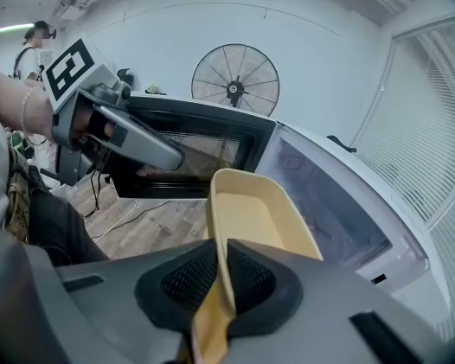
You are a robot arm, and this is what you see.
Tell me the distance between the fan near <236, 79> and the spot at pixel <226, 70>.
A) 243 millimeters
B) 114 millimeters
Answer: B)
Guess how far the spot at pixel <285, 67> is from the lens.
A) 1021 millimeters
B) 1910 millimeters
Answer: A)
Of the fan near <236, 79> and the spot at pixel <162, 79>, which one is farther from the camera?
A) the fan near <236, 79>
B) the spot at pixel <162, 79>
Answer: B)
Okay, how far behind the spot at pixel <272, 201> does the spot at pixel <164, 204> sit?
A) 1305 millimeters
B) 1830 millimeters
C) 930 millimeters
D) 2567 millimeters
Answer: C)
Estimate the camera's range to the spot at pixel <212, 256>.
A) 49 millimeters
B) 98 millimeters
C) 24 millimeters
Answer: B)
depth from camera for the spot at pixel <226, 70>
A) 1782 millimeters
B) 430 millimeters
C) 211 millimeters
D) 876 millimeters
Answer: D)
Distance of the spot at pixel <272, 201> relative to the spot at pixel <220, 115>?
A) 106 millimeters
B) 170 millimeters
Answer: B)
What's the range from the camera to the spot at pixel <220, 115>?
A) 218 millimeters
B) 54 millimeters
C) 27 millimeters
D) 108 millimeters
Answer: A)
